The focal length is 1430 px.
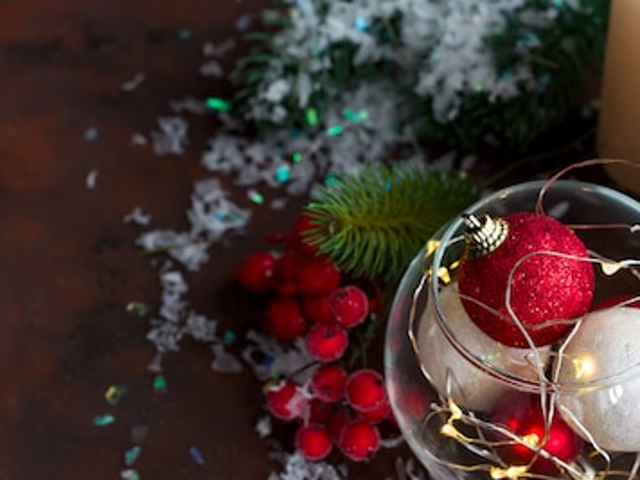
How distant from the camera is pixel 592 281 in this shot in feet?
2.02

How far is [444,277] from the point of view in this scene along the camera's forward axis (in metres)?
0.64

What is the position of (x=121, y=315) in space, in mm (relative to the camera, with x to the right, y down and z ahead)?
(-112, 43, 806)

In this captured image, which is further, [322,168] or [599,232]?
[322,168]

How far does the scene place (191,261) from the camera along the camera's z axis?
824mm

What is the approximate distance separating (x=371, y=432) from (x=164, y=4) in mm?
360

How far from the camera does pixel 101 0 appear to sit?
0.95m

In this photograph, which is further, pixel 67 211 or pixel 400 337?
pixel 67 211

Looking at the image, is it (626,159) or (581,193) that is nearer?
(581,193)

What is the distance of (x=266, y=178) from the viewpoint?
33.7 inches

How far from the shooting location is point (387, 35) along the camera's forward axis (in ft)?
2.83

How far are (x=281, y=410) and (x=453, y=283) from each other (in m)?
0.15

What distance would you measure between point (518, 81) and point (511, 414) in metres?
0.27

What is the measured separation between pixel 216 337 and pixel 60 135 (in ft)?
0.60

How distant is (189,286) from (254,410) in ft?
0.30

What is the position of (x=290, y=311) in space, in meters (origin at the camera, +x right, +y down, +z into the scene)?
(-0.02, 0.04, 0.77)

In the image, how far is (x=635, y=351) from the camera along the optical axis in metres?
0.59

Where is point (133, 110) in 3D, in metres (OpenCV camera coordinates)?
(-0.12, -0.08, 0.89)

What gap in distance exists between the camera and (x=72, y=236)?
84cm

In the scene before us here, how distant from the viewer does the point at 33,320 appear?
81cm

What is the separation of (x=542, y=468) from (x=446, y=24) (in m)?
0.31
